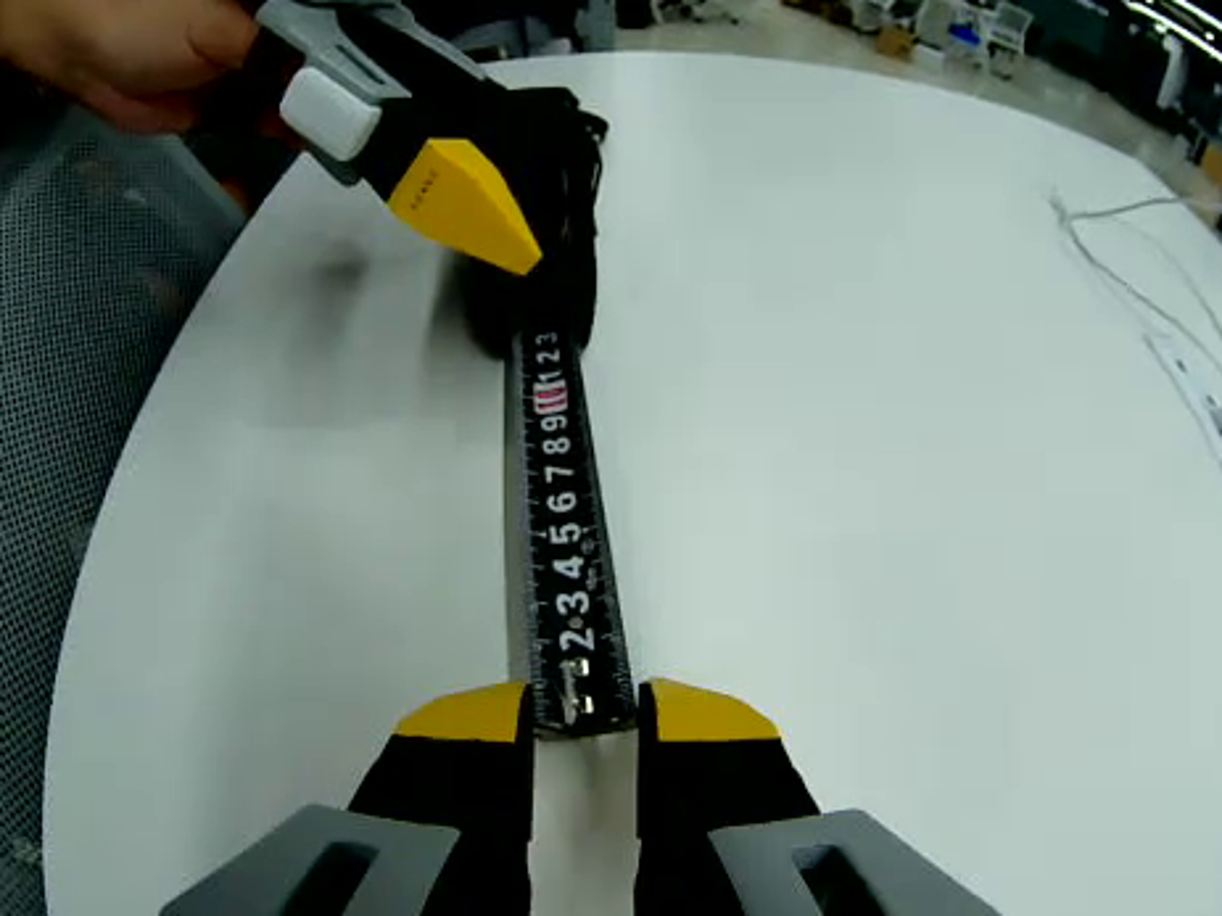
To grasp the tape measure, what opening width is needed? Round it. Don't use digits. One inch.
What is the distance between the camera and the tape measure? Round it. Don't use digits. Six inches.
